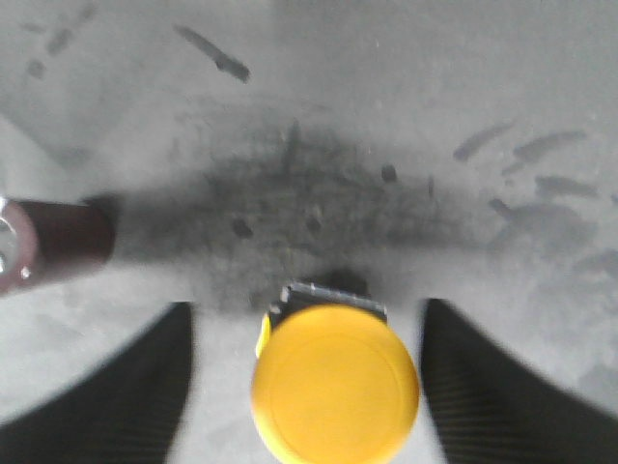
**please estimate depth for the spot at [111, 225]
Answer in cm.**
The depth is 18.4 cm.

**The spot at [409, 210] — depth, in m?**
It's 0.184 m away.

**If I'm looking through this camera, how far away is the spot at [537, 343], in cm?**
The camera is 18.2 cm from the spot at [537, 343].

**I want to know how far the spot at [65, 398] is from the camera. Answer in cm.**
Close to 7.4 cm.

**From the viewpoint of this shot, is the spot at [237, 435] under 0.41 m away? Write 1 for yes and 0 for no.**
1

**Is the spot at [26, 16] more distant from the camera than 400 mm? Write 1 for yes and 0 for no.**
0

